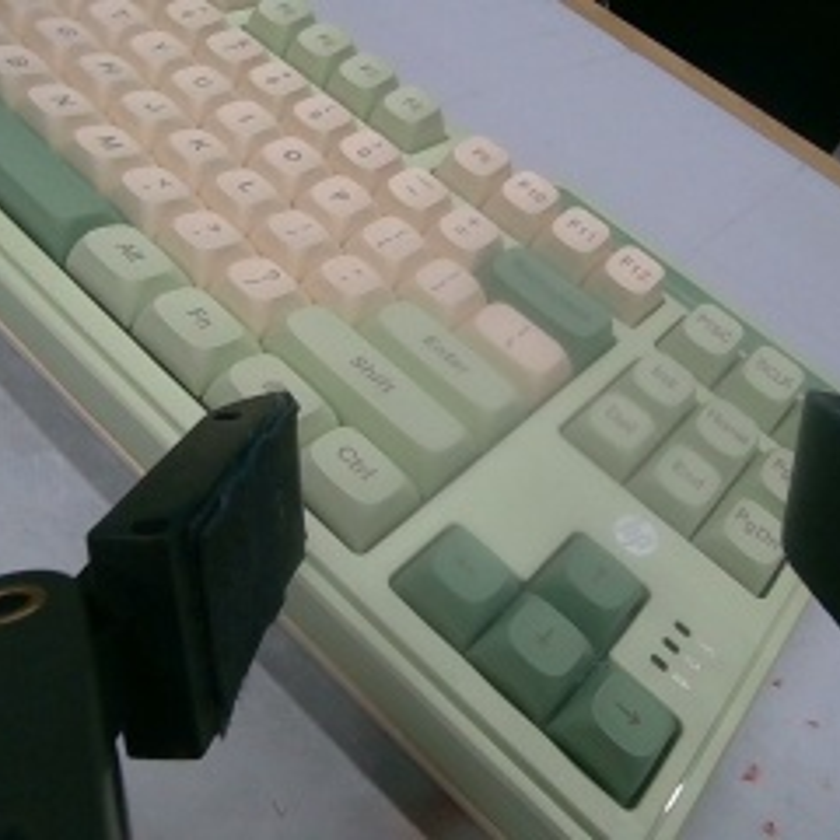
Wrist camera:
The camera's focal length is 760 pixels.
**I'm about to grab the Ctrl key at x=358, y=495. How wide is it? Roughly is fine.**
It measures about 1 inch.

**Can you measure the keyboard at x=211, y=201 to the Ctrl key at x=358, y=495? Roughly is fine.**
About 4 inches, straight-line.

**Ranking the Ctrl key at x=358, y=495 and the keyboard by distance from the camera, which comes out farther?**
The keyboard is the farther one.

